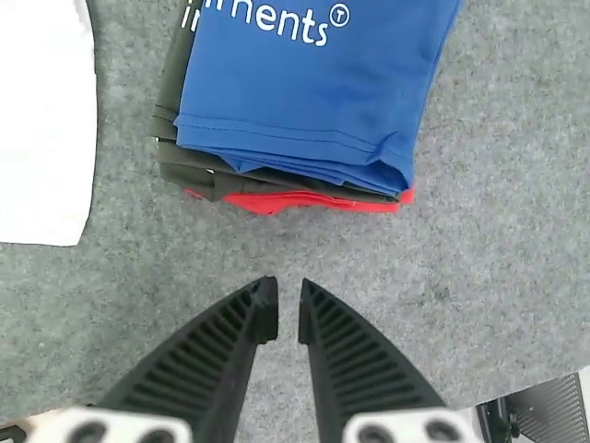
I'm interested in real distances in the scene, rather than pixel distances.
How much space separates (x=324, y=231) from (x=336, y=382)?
0.215 m

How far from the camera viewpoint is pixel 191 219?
0.277 meters

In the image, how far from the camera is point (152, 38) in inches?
10.31

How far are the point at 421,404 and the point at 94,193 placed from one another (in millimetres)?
242

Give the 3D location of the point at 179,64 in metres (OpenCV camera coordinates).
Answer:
(-0.071, -0.090, 0.238)

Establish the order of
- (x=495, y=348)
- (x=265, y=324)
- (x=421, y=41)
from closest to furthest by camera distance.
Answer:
(x=265, y=324) → (x=421, y=41) → (x=495, y=348)

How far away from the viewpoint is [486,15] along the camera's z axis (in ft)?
1.044

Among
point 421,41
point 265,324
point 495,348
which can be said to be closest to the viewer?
point 265,324

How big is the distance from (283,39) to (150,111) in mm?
96

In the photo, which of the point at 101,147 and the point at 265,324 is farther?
the point at 101,147

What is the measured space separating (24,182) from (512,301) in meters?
0.368

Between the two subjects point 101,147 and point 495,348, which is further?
point 495,348

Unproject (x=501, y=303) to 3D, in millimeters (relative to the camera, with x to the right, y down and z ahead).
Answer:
(165, 68, 347)

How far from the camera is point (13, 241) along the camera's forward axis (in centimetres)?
25.1

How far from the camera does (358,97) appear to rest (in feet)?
0.798

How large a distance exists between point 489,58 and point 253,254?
0.235 metres

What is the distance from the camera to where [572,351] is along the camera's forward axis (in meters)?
0.370

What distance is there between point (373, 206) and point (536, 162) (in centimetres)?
15.9

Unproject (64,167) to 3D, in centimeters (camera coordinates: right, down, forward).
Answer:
(-14.7, -3.3, 25.5)

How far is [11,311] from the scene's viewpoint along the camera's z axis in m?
0.253

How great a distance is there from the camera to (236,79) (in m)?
0.232

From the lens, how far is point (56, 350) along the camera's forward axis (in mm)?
261
